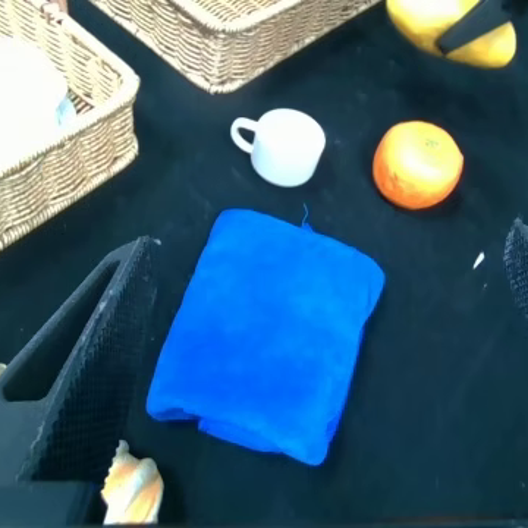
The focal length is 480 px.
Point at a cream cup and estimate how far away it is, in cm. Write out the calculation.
Position in the image: (288, 147)
Endpoints: (258, 118), (313, 173)
Apparent span = √((313 − 258)² + (173 − 118)²) = 78 px
True span ≈ 6.2 cm
Distance = focal length × true span ÷ apparent span = 480 × 6.2 ÷ 78 = 38.2 cm
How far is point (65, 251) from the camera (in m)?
0.320
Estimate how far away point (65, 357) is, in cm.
8.3
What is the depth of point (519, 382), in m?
0.351
